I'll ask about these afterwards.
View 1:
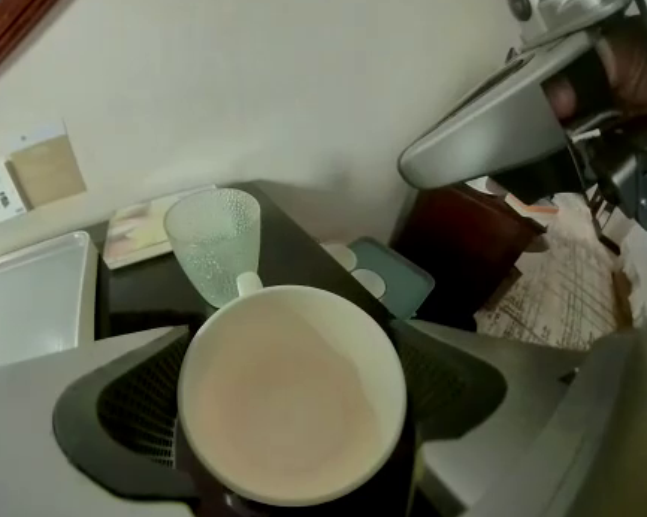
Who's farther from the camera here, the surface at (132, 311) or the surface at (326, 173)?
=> surface at (326, 173)
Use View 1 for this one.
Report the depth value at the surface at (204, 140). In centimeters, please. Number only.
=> 29.9
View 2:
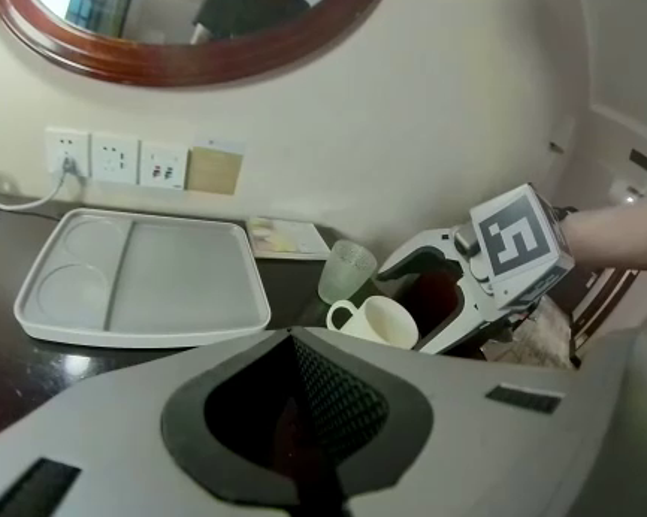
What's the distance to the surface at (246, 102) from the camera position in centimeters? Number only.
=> 33.1
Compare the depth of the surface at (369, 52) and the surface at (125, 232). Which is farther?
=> surface at (369, 52)
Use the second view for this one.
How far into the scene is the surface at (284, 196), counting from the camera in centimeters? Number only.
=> 51.0
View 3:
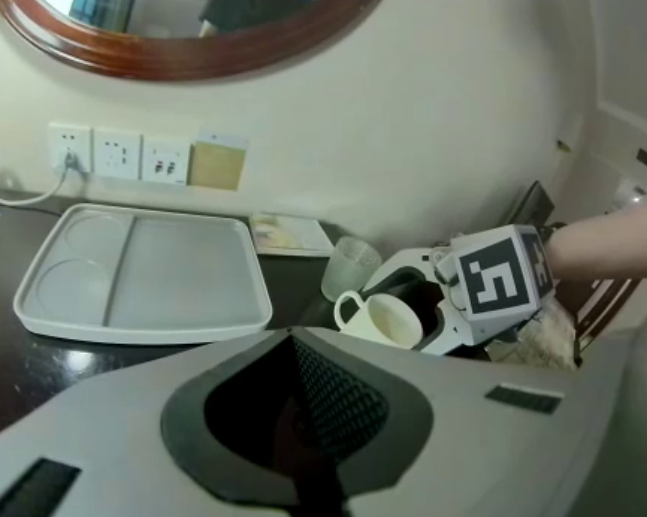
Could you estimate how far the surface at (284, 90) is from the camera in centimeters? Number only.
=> 34.2
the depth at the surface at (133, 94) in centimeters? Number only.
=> 22.7
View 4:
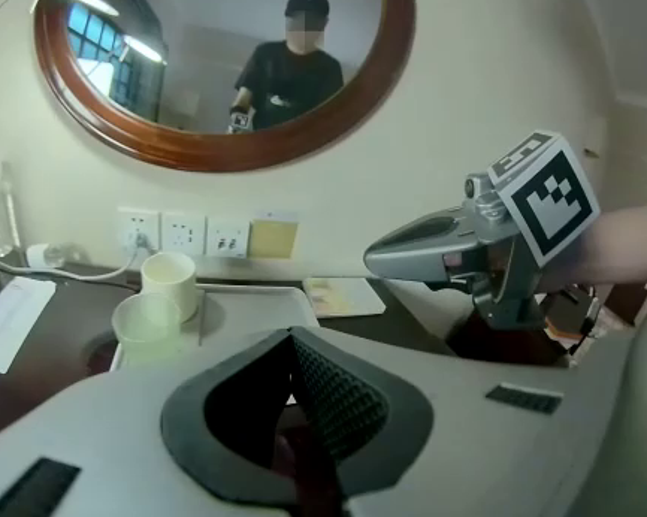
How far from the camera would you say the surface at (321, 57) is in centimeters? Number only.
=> 32.1
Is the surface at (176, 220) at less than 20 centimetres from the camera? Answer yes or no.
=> No.
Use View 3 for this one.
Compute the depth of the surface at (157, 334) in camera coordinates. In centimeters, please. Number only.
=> 20.5
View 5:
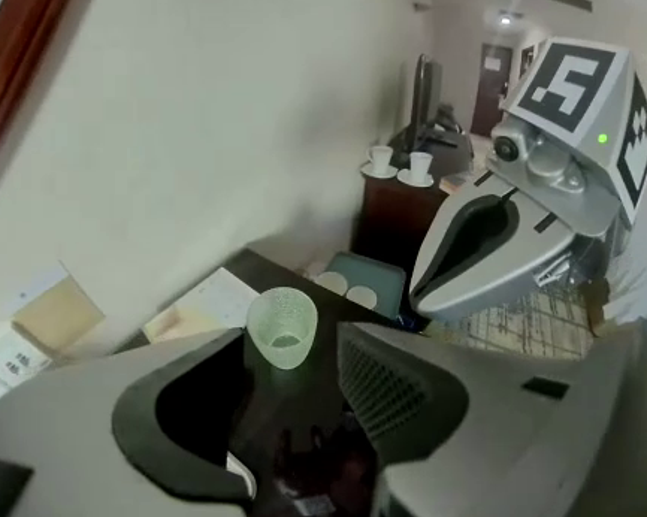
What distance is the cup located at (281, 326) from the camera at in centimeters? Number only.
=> 31.3
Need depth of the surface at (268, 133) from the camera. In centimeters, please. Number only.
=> 39.4
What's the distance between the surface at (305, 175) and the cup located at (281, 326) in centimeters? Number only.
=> 41.2
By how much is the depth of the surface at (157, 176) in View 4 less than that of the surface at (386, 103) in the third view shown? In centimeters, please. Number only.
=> 11.3
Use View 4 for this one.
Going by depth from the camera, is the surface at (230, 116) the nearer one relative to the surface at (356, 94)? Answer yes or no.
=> Yes.
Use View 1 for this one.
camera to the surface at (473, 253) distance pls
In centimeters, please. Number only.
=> 76.2
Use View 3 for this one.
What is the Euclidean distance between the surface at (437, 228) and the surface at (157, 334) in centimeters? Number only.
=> 102.4
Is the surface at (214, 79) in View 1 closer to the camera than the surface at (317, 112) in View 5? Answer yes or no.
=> Yes.
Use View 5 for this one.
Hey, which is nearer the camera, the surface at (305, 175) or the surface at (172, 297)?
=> surface at (172, 297)
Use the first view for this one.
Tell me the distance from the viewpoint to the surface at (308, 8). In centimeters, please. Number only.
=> 24.2
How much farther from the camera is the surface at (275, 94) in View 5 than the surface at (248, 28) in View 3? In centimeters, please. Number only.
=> 13.3
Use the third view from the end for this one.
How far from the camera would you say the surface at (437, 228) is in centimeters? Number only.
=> 94.9
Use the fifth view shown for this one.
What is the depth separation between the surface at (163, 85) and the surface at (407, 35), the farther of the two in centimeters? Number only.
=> 77.4
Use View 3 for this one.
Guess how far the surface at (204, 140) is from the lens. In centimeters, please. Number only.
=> 34.0
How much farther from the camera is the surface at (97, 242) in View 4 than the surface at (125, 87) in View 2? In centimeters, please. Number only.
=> 13.4
